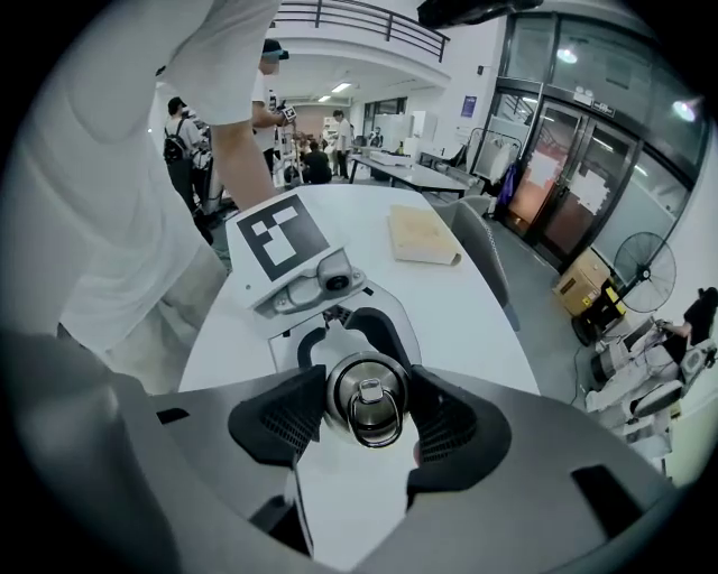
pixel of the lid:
<365, 409>
